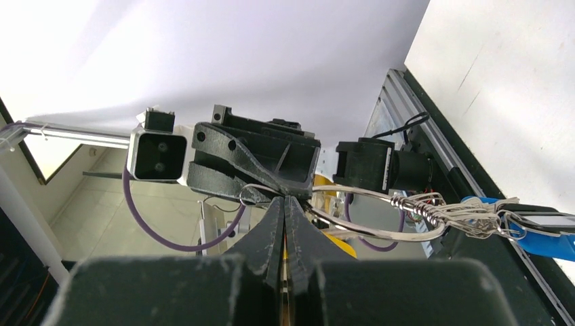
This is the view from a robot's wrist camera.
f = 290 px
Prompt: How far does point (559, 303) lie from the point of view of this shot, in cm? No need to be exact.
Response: approx. 25cm

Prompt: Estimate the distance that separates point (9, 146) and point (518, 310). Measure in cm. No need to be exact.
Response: approx. 106cm

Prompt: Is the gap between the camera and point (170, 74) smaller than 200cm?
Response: yes

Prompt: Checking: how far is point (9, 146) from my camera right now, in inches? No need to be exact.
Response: approx. 29in

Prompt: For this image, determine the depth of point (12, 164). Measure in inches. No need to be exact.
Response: approx. 86in

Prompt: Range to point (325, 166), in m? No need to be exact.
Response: approx. 0.48m

